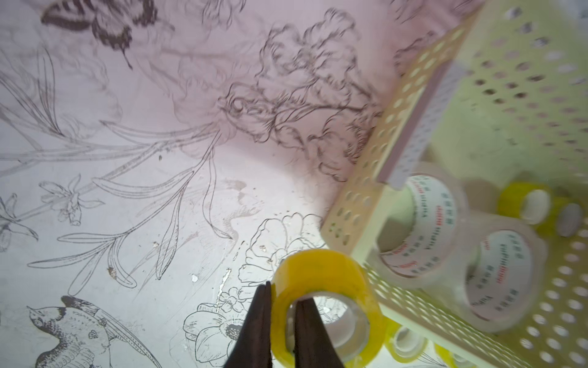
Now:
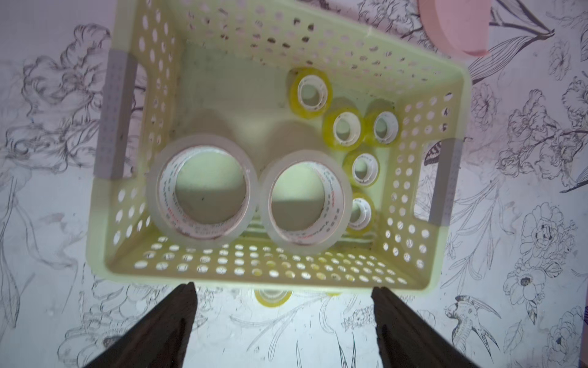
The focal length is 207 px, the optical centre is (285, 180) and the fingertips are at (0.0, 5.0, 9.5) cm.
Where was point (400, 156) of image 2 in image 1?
[572, 255]
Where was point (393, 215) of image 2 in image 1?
[547, 314]
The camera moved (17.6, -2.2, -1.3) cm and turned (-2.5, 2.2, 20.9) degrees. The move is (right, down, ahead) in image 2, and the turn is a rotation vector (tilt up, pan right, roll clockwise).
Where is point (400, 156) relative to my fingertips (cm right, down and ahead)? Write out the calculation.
Match in image 1: (572, 255)
Lens distortion: small
Without the rotation = (572, 255) rotated by (2.5, -2.2, -20.9) degrees = (555, 142)
Shift in x = 555 - 400 = 155 px
Pixels from centre = 555 - 285 = 270 px
Depth = (focal length · move right - pixels from centre · move ahead) / shift = (207 · 17.6 - 270 · (-1.3)) / 155 = (3643.2 - (-351)) / 155 = 3994.2 / 155 = 25.8 cm
Right of the camera ≈ 14.5 cm
Down from the camera ≈ -2.8 cm
From the fingertips = (right, down, depth) - fingertips = (14.5, -2.8, 25.8) - (0.0, 5.0, 9.5) = (14.5, -7.8, 16.3) cm
Between the fingers? no
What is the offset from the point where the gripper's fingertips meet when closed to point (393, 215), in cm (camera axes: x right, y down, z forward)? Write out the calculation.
Match in image 1: (547, 314)
Lens distortion: small
Without the rotation = (547, 314) rotated by (2.5, -2.2, -20.9) degrees = (550, 203)
Shift in x = 550 - 393 = 157 px
Pixels from centre = 550 - 285 = 265 px
Depth = (focal length · move right - pixels from centre · move ahead) / shift = (207 · 17.6 - 265 · (-1.3)) / 157 = (3643.2 - (-344.5)) / 157 = 3987.7 / 157 = 25.4 cm
Right of the camera ≈ 13.4 cm
Down from the camera ≈ 4.0 cm
From the fingertips = (right, down, depth) - fingertips = (13.4, 4.0, 25.4) - (0.0, 5.0, 9.5) = (13.4, -1.0, 15.9) cm
Between the fingers? no
